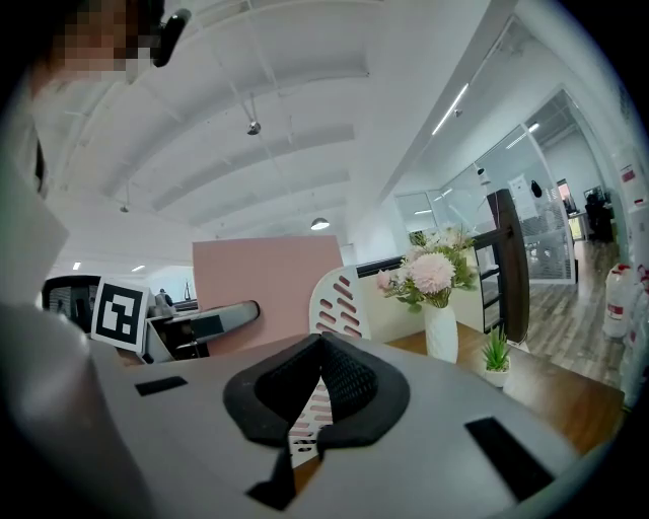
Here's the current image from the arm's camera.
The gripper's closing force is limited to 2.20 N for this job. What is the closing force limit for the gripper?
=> 2.20 N
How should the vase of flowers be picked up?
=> Grip the body of the vase gently and keep it upright so the flowers don't fall out.
What's the spatial distance between the point at <339, 293> and point <310, 117>, in inches? Leave out the unit.
=> 122.4
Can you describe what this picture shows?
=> A wide-angle view from a gripper in a bright office shows a white vase of flowers and a small potted plant on a wooden surface, with a pink panel behind and a glass-walled room to the right.
Measure the straight-line distance from point <344, 301> to the point at <263, 274>. Use inches. Leave out the unit.
=> 5.2
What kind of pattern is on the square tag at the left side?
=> Black and white blocks
Estimate how far from the lens point <341, 149> is. Use inches. Leave out the unit.
=> 117.9
